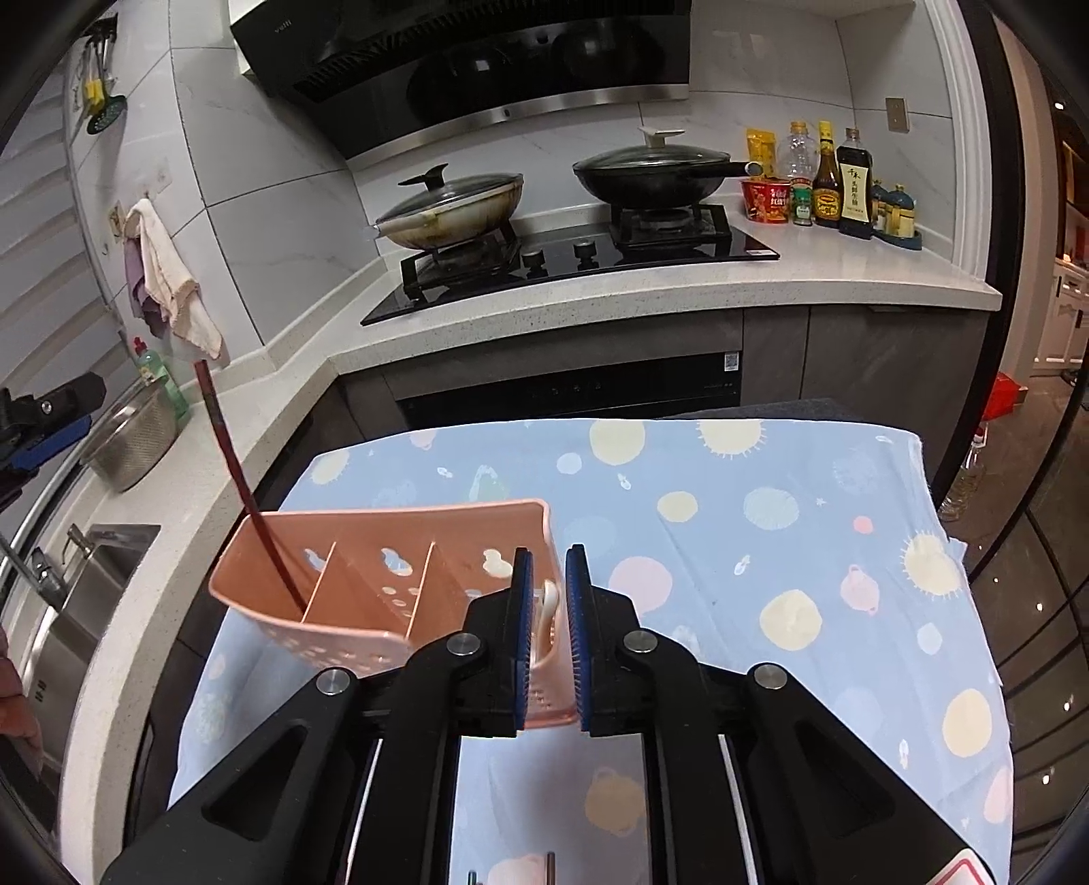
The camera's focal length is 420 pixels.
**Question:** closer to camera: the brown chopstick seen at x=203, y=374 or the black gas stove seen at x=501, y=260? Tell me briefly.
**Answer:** Should be the brown chopstick.

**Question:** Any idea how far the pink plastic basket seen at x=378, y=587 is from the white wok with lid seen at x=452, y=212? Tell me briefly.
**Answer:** Around 67.7 centimeters, point to point.

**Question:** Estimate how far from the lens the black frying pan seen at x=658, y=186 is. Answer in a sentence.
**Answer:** I'd say 62.0 centimeters.

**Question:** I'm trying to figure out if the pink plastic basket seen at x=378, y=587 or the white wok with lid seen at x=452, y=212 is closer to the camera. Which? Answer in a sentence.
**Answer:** The pink plastic basket is closer to the camera.

